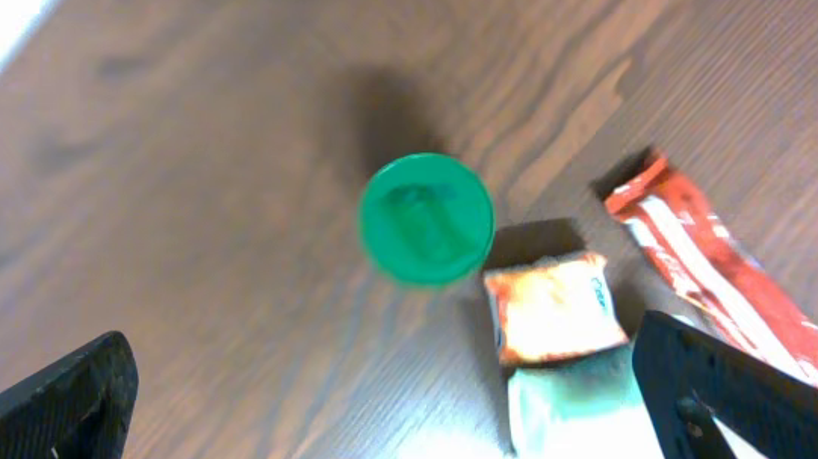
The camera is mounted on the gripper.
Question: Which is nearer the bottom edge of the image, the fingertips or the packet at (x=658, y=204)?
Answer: the fingertips

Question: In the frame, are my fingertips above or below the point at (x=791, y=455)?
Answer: above

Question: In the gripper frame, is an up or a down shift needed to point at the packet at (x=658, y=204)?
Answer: down

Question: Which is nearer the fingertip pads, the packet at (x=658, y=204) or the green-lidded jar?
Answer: the green-lidded jar

